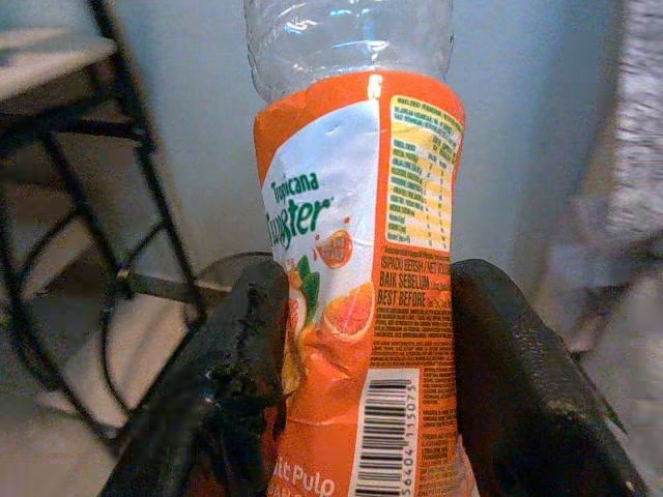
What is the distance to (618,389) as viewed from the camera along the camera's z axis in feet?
1.54

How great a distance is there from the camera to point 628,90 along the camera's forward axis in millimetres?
364

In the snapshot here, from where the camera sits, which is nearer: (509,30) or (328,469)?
(328,469)

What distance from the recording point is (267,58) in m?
0.10

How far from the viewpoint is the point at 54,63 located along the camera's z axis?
0.52 m

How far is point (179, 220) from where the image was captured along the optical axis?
34.80 inches

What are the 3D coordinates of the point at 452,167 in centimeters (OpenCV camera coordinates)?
(2.6, -1.7, 9.2)

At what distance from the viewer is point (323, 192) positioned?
83mm

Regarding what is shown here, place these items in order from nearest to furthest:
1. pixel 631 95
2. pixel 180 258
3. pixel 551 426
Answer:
pixel 551 426 → pixel 631 95 → pixel 180 258

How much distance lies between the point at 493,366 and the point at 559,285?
566 millimetres

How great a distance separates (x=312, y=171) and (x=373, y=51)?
34mm

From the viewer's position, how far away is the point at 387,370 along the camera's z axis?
0.08 meters

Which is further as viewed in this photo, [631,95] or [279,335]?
[631,95]

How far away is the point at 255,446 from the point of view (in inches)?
2.52

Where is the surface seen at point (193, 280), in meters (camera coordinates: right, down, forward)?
(-0.301, 0.074, 0.900)

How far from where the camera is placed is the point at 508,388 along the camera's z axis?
6.4 cm

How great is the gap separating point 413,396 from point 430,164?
4.6 cm

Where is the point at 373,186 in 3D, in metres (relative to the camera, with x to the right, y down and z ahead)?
(0.008, -0.011, 0.080)

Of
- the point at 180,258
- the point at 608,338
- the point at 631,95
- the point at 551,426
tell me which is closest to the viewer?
the point at 551,426

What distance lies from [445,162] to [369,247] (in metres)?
0.03

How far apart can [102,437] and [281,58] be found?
2.941 feet

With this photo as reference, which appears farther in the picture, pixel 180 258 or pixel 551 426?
pixel 180 258

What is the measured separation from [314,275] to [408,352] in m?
0.02
